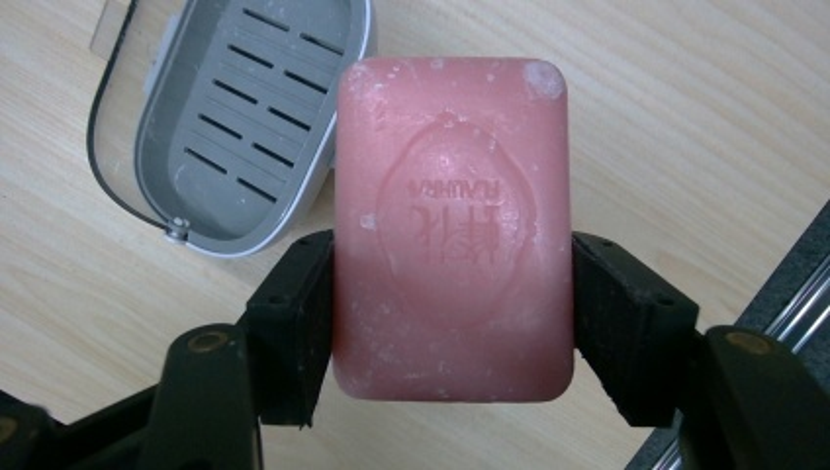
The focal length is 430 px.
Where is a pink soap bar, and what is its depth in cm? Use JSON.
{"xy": [453, 304], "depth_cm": 8.7}
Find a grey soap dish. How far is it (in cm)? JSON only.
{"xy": [214, 114], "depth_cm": 18.3}
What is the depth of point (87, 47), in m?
0.21
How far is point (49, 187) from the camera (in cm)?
22.1
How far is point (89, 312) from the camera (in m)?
0.23
